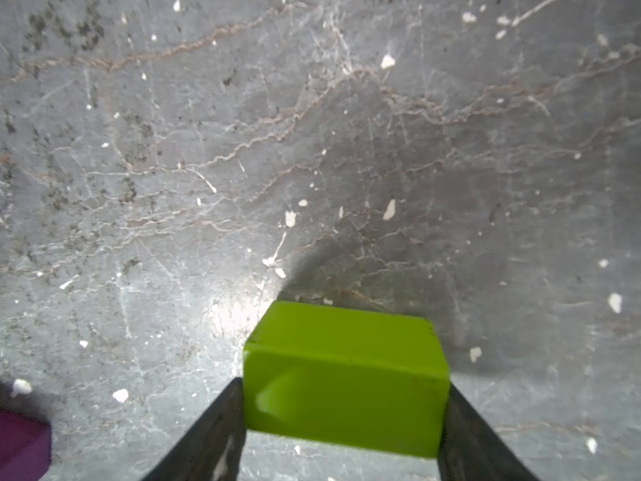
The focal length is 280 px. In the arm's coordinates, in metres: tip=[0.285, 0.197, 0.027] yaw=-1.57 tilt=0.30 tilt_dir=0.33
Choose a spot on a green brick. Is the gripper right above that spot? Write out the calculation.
Green brick: pixel (347, 376)
Where the gripper would land: (347, 390)
Error right in the image ≈ 0.001 m
Error up in the image ≈ 0.013 m
Image right, in the arm's axes = (cos(yaw), sin(yaw)) = (cos(-1.57), sin(-1.57)) = (0.001, -1.000)
Image up, in the arm's axes = (-sin(yaw), cos(yaw)) = (1.000, 0.001)
Move = error right × image right + error up × image up = 0.001 × (0.001, -1.000) + 0.013 × (1.000, 0.001) = (0.013, -0.001) m
Target = tip + move = (0.285, 0.197) + (0.013, -0.001) = (0.298, 0.196) m
Distance to move = √(0.013² + (-0.001)²) = 0.013 m
Lined up (within 0.02 m)? 0.013 < 0.02, so yes
